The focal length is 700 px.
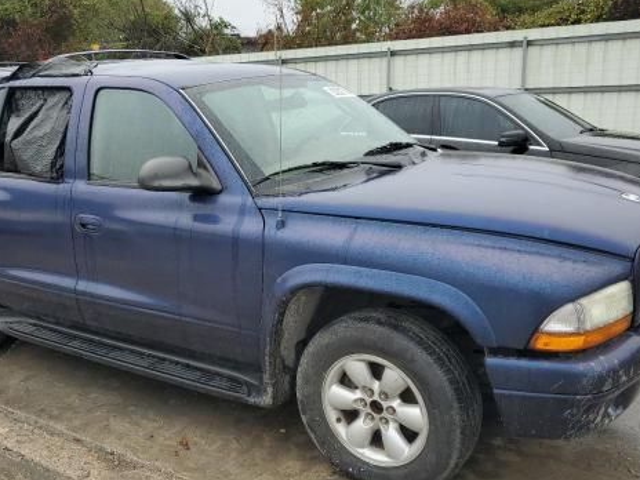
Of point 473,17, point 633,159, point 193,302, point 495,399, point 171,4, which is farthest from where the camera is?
point 171,4

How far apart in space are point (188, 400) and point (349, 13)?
2079 cm

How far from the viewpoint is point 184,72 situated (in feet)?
12.2

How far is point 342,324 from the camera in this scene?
2.91 metres

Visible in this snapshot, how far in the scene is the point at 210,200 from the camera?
10.5 ft

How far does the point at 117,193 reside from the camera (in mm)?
3493

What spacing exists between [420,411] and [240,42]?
19.3 metres

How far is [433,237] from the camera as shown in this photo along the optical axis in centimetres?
270

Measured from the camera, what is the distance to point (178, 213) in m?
3.27

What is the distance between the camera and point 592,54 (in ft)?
38.0

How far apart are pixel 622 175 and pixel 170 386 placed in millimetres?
2738

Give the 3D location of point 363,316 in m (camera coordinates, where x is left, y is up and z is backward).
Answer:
(-0.18, -0.32, -2.89)

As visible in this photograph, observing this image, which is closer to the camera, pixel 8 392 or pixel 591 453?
pixel 591 453

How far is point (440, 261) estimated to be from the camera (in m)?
2.65

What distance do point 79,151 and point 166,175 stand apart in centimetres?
88

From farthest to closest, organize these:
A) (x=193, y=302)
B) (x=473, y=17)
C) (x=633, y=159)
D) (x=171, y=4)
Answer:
(x=171, y=4) → (x=473, y=17) → (x=633, y=159) → (x=193, y=302)

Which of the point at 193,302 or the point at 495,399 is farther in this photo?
the point at 193,302

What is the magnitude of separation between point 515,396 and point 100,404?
2.40m

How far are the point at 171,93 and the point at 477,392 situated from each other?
201cm

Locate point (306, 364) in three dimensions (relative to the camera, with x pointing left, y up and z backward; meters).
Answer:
(0.06, -0.54, -3.02)

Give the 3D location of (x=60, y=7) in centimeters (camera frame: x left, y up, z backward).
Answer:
(953, 851, -2546)

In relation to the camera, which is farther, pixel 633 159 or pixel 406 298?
pixel 633 159

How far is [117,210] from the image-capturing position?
137 inches
